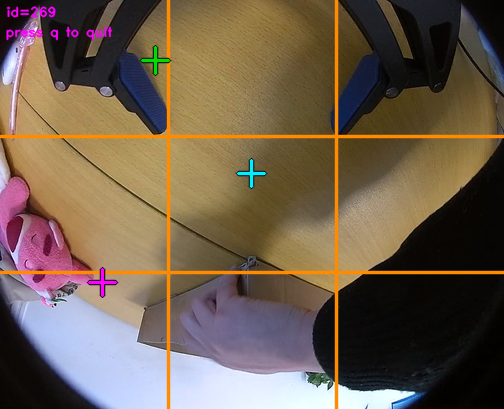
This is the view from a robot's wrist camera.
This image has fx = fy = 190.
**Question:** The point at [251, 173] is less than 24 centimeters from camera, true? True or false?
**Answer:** True

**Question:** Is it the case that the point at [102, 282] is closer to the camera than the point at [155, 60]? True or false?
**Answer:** False

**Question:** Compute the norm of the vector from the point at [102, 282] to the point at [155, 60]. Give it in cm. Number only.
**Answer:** 43.2

